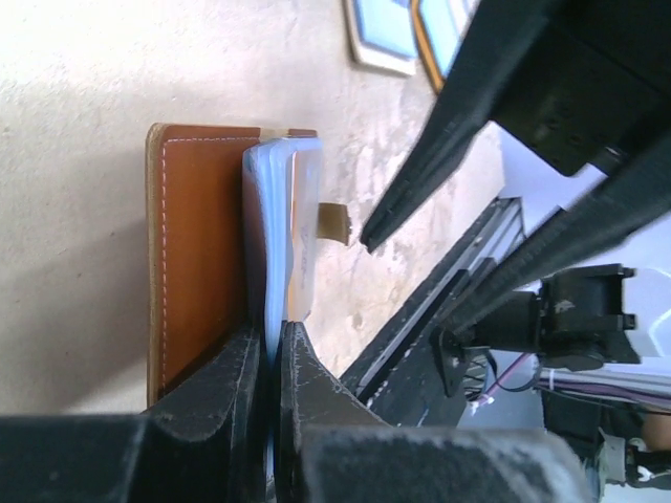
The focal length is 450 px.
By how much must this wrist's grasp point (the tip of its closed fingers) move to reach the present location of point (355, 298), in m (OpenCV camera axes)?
(0.034, 0.007, 0.169)

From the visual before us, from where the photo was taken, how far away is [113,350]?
6.47 inches

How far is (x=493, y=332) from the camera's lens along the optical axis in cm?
45.1

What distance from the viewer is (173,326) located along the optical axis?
0.344 ft

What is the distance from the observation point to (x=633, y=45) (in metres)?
0.133

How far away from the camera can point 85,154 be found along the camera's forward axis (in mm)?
156

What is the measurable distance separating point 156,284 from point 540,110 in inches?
5.73

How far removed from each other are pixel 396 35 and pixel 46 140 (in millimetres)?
288

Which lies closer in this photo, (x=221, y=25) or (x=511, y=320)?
(x=221, y=25)

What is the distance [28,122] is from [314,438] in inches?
6.19

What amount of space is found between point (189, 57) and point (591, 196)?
0.549 ft

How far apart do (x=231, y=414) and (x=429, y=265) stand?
373mm

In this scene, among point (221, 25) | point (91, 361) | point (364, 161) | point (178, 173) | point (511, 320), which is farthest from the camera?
point (511, 320)

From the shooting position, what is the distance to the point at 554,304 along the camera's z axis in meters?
0.425

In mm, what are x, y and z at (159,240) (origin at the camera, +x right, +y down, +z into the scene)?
(-39, -2, 97)

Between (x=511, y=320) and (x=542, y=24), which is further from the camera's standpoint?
(x=511, y=320)

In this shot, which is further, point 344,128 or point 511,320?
point 511,320

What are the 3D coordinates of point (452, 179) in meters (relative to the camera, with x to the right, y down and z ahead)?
(0.122, -0.076, 0.486)

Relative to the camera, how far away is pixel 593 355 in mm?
388

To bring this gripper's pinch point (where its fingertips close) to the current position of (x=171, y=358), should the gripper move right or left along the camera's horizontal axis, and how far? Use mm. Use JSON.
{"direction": "left", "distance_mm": 20}

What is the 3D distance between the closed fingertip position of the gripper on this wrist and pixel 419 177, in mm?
68

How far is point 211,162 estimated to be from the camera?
110mm

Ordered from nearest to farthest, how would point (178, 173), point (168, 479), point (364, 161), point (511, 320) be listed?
point (168, 479) < point (178, 173) < point (364, 161) < point (511, 320)

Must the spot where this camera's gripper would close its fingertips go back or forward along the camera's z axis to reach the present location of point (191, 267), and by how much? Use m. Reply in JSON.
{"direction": "back", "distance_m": 0.039}

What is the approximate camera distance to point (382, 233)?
0.156 meters

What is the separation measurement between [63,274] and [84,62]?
77 millimetres

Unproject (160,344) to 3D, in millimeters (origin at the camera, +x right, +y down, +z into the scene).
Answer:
(-41, 22, 103)
